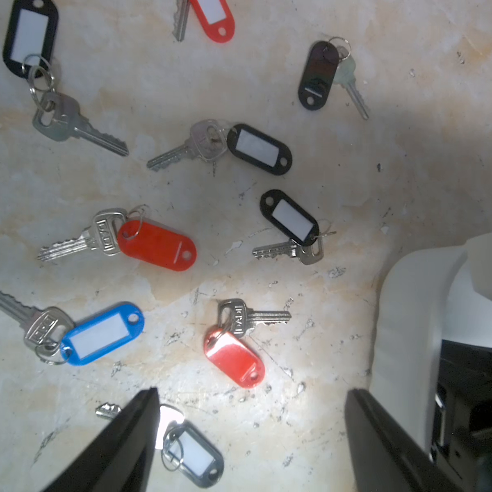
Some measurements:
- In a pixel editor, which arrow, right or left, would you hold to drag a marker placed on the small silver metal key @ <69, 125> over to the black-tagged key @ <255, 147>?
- right
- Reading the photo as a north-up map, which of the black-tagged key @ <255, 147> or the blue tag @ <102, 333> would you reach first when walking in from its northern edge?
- the black-tagged key
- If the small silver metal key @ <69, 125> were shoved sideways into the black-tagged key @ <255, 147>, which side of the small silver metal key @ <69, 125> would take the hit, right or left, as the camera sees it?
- right
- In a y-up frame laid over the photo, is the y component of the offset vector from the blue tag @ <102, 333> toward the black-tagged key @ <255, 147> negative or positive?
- positive
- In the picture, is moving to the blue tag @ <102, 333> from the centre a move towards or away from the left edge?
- towards
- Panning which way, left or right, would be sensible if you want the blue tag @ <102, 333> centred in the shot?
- left
